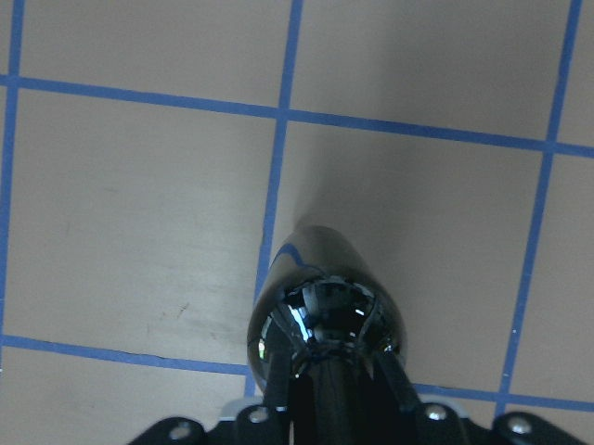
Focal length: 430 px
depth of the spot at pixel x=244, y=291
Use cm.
approximately 39.7 cm
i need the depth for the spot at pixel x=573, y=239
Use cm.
approximately 39.3 cm
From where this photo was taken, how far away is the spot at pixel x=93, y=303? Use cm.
approximately 39.8 cm
